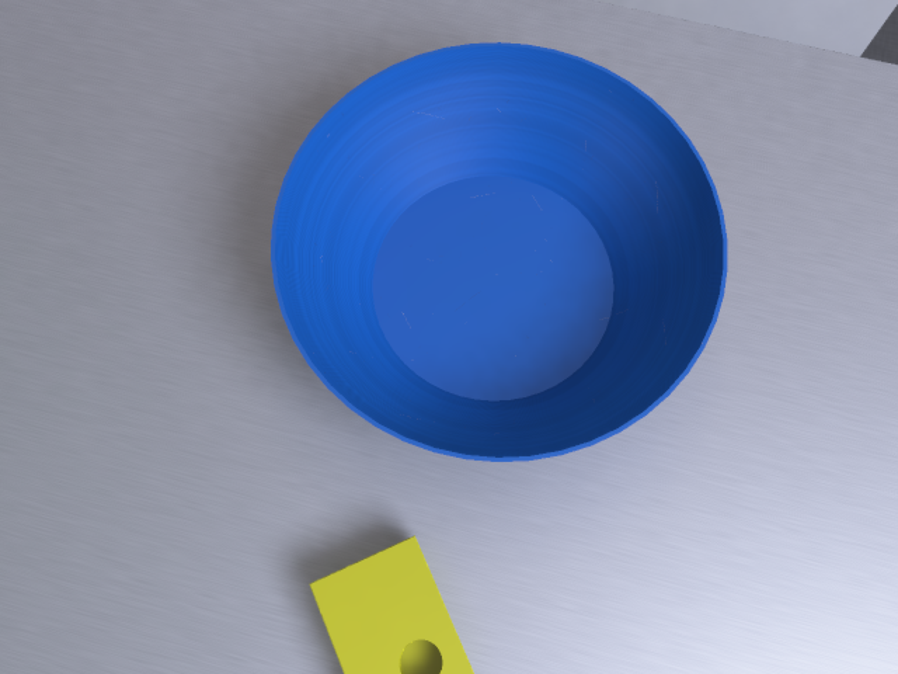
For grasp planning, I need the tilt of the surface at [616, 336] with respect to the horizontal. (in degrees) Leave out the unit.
50
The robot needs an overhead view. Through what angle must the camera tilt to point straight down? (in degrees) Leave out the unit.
18
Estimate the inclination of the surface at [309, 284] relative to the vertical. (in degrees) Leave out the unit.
33
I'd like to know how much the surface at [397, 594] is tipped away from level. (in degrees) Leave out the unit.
0
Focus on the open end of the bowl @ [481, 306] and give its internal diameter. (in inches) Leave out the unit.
7.7
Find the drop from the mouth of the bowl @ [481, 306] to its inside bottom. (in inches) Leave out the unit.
2.2
